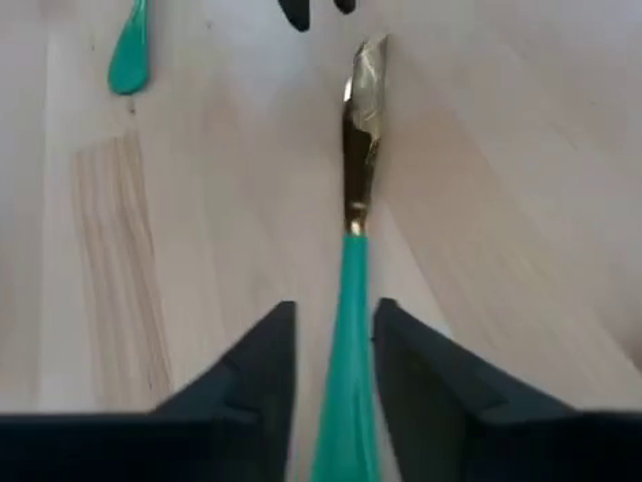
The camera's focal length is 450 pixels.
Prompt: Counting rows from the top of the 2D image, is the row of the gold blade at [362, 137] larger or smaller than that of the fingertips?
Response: Smaller

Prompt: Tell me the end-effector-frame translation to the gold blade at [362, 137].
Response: Right: 1.4 cm / up: 3.5 cm / forward: 8.3 cm

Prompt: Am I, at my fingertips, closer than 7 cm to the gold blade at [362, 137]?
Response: No

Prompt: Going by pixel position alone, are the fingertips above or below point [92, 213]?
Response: Below

